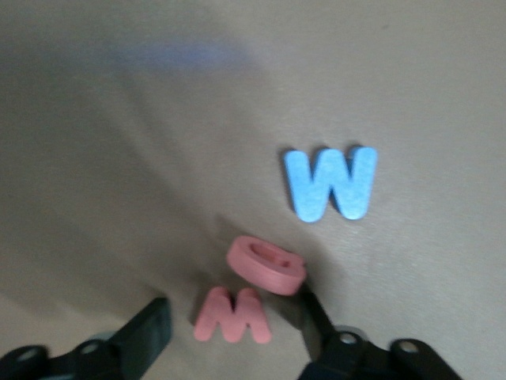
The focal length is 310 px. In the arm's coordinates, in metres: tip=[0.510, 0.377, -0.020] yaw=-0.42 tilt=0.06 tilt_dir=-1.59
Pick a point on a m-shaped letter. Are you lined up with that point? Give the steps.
M-shaped letter: pixel (231, 314)
Where the gripper would land: (234, 302)
Gap right in the image ≈ -0.001 m
Gap up in the image ≈ 0.007 m (measured parallel to the ground, though from here the point appears below the landing spot)
Image right, in the arm's axes = (cos(yaw), sin(yaw)) = (cos(-0.42), sin(-0.42)) = (0.913, -0.408)
Image up, in the arm's axes = (-sin(yaw), cos(yaw)) = (0.408, 0.913)
Move = gap right * image right + gap up * image up = -0.001 * (0.913, -0.408) + 0.007 * (0.408, 0.913) = (0.002, 0.007) m
Target = tip + move = (0.510, 0.377) + (0.002, 0.007) = (0.512, 0.384) m
Distance to move = sqrt(0.002^2 + 0.007^2) = 0.007 m
Lined up (within 0.02 m)? 0.007 < 0.02, so yes
